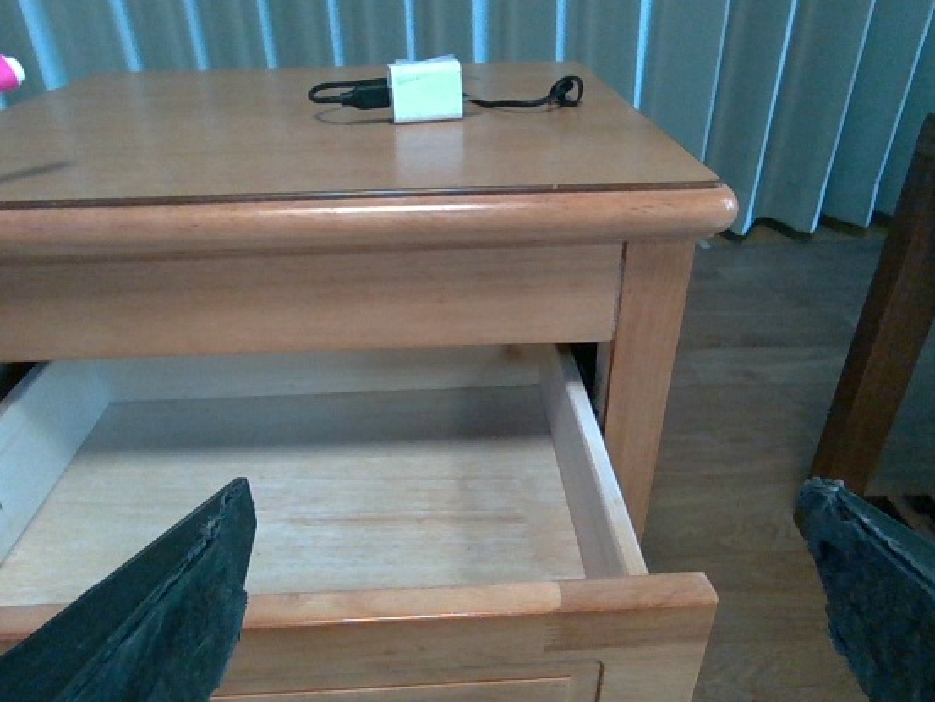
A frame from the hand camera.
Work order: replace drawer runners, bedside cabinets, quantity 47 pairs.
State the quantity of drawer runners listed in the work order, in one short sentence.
The work order lists 47 pairs of drawer runners.
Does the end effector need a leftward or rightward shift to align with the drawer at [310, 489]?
Looks like left.
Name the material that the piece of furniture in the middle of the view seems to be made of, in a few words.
Brown varnished wood
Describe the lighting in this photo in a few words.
Dim, with a cool bluish cast
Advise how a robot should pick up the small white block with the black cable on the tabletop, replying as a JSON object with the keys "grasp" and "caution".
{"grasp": "Close the fingers gently on opposite sides of the white block", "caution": "Lift slowly and avoid snagging or tugging the black cable"}
